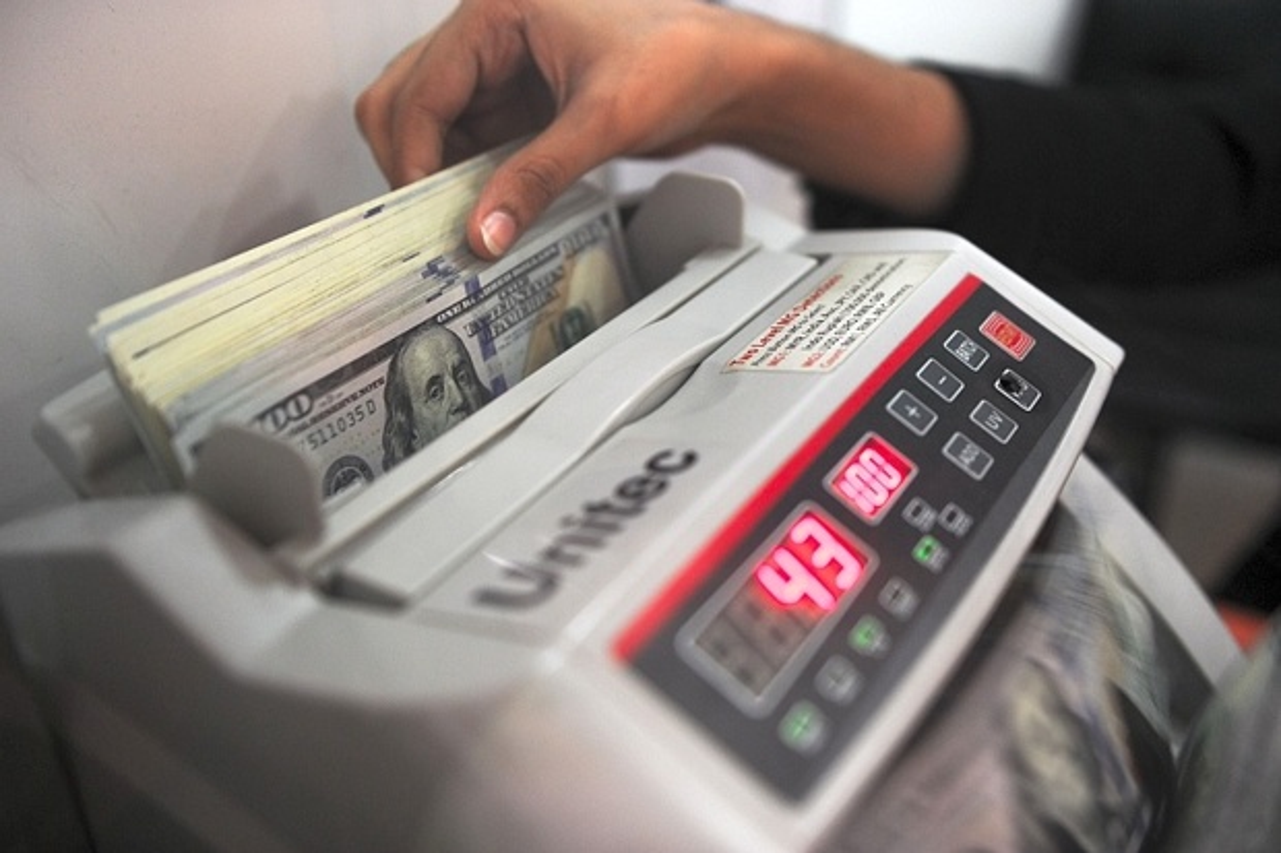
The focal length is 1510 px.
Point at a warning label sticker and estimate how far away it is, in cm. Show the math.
Location: (839, 312)
Endpoints: (726, 368), (947, 253)
Span in the image = √((947 - 726)² + (368 - 253)²) = 249 px
Actual span ≈ 7.2 cm
Depth = focal length × actual span / span in the image = 1510 × 7.2 / 249 = 43.7 cm
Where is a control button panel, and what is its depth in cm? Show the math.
Location: (868, 540)
Endpoints: (711, 734), (1038, 325)
Span in the image = √((1038 - 711)² + (734 - 325)²) = 524 px
Actual span ≈ 12.7 cm
Depth = focal length × actual span / span in the image = 1510 × 12.7 / 524 = 36.6 cm
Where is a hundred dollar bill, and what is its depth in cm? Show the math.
Location: (436, 354)
Endpoints: (184, 469), (622, 255)
Span in the image = √((622 - 184)² + (469 - 255)²) = 487 px
Actual span ≈ 14.3 cm
Depth = focal length × actual span / span in the image = 1510 × 14.3 / 487 = 44.3 cm
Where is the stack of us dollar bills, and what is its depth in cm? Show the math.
Location: (364, 329)
Endpoints: (120, 391), (625, 259)
Span in the image = √((625 - 120)² + (391 - 259)²) = 522 px
Actual span ≈ 14.6 cm
Depth = focal length × actual span / span in the image = 1510 × 14.6 / 522 = 42.2 cm
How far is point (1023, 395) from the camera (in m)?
0.433
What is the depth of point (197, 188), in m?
0.488
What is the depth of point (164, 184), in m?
0.477
